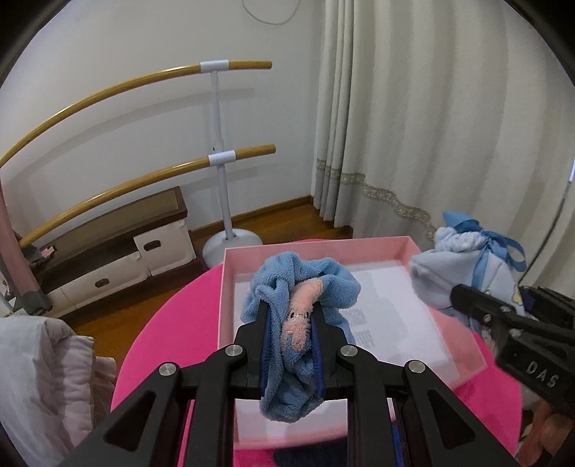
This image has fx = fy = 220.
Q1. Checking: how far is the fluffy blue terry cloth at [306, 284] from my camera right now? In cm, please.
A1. 11.6 cm

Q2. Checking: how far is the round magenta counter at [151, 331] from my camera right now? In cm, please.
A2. 26.9 cm

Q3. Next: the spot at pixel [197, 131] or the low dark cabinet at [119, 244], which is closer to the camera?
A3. The low dark cabinet at [119, 244]

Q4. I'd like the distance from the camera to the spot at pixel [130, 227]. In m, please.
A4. 0.903 m

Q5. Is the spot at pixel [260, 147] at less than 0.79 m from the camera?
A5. No

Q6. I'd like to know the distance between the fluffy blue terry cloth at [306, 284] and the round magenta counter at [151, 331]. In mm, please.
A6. 279 mm

